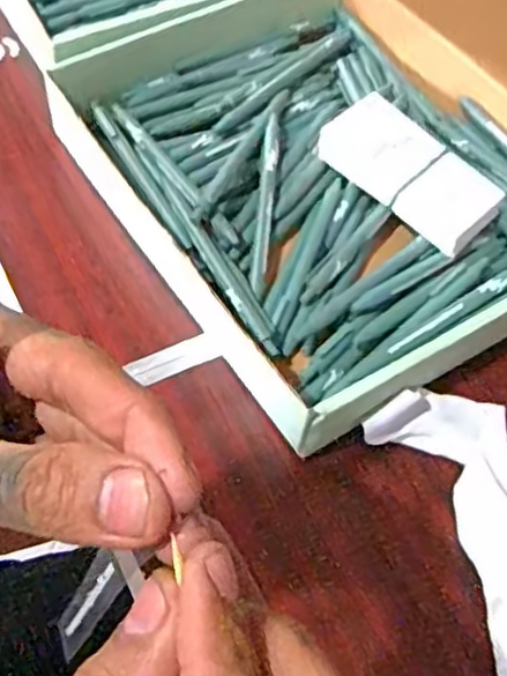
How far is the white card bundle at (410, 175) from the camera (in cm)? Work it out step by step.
Edges: (337, 115), (483, 231)
Actual size ≈ 12.1 cm
Apparent size = √((483 - 337)² + (231 - 115)²) = 186 px
Focal length ≈ 740 px
Distance = focal length · actual size / apparent size = 740 · 12.1 / 186 = 48.1 cm
